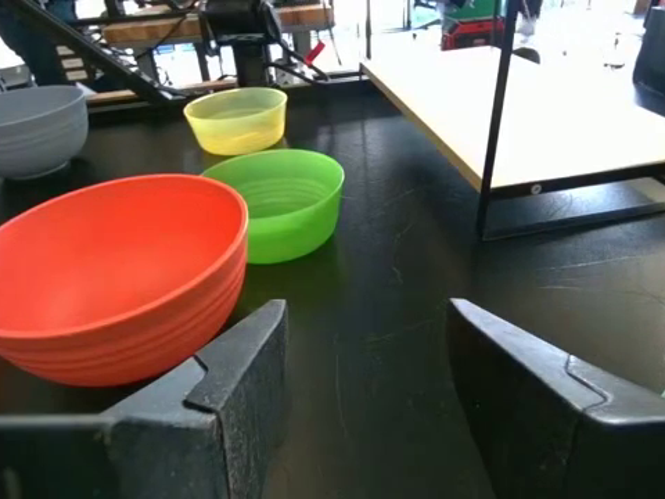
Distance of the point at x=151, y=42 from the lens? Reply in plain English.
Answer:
Seen from the camera, the point at x=151, y=42 lies at a depth of 60.6in.
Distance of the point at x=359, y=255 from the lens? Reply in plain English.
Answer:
Seen from the camera, the point at x=359, y=255 lies at a depth of 13.2in.
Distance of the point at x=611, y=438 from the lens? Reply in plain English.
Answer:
Seen from the camera, the point at x=611, y=438 lies at a depth of 2.2in.
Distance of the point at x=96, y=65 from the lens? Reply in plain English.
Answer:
Seen from the camera, the point at x=96, y=65 lies at a depth of 23.5in.
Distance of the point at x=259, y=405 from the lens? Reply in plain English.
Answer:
Seen from the camera, the point at x=259, y=405 lies at a depth of 3.1in.
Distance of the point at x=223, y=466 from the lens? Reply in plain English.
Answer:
Seen from the camera, the point at x=223, y=466 lies at a depth of 2.4in.
